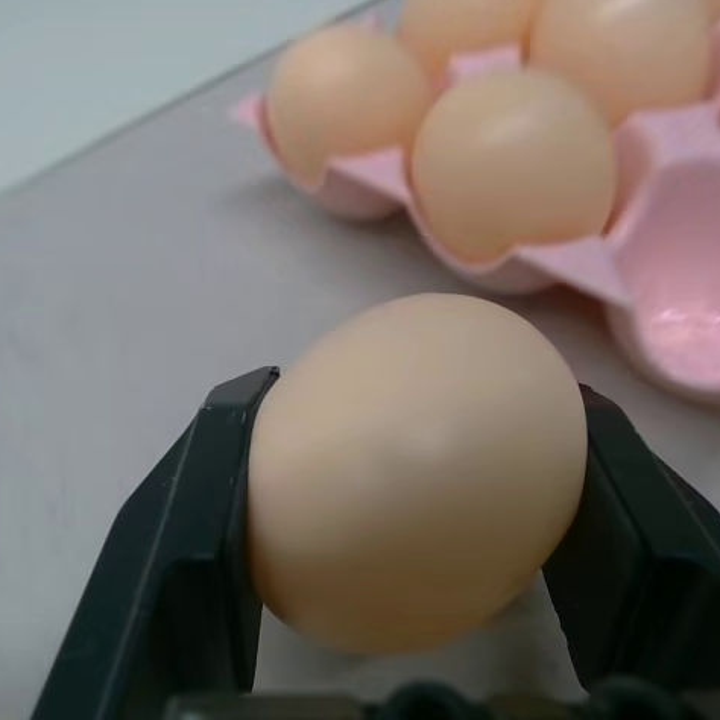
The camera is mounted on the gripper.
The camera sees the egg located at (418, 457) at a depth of 6.3 cm.
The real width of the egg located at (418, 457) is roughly 3.9 cm.
